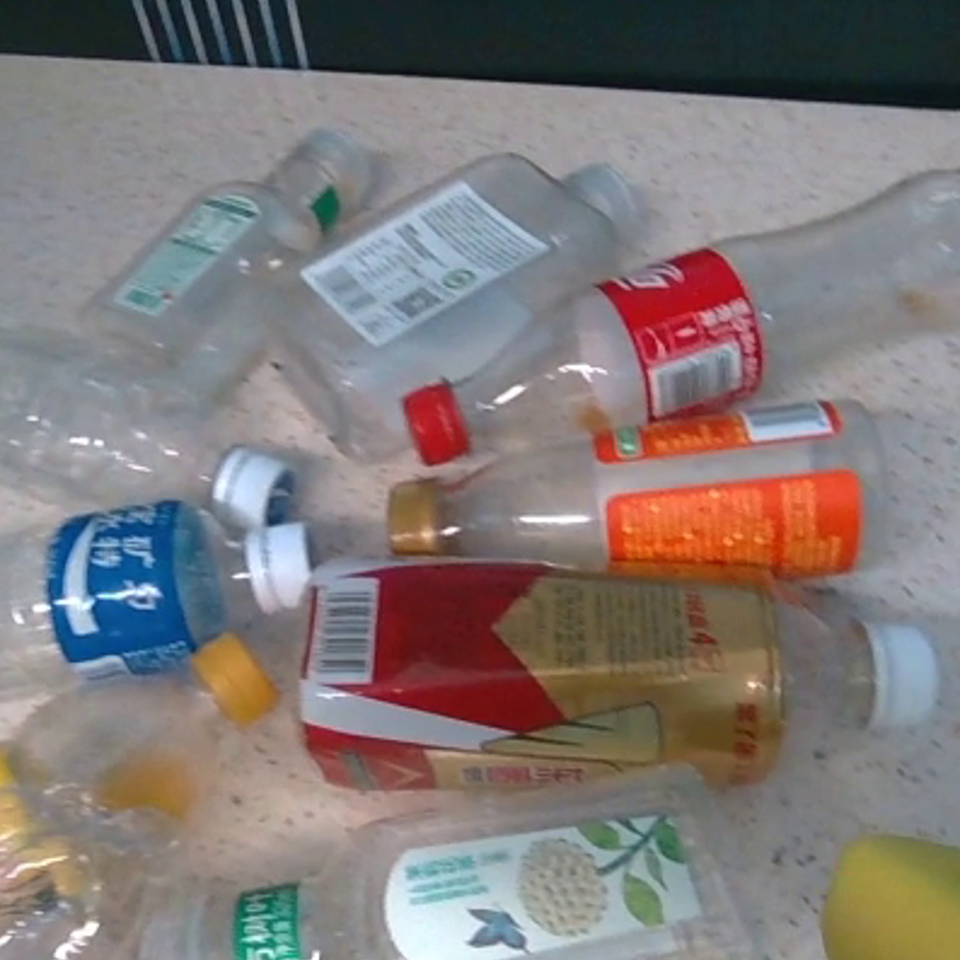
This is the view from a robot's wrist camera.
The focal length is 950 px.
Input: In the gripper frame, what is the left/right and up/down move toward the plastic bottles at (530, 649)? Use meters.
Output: 0.052 m to the right, 0.075 m down
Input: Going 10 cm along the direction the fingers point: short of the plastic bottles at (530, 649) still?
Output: yes
